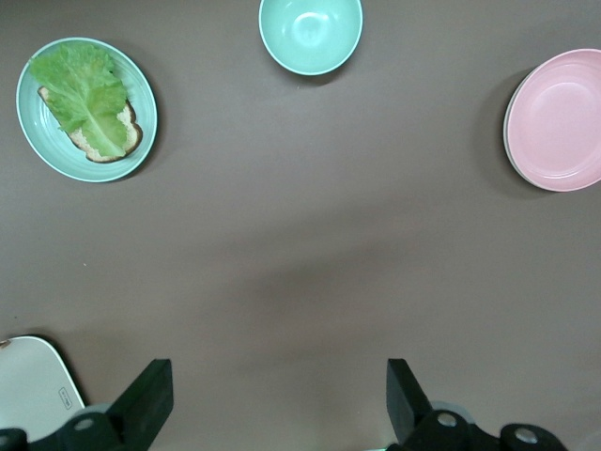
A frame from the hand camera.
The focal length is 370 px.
Question: At what distance from the camera does the beige plate at 27,386 appear?
Answer: Approx. 61.8 cm

Question: Distance between the pink plate at 559,122 and the beige plate at 27,386 please
Answer: Approx. 96.1 cm

Question: Compute the norm of the vector from point 467,66 to the pale green bowl at 311,33.
Answer: Approx. 23.3 cm

Question: How far are point 578,372 and point 111,333 from each other?
Answer: Approx. 82.2 cm

Question: depth from camera for the pale green bowl at 311,33
Answer: Approx. 51.2 cm

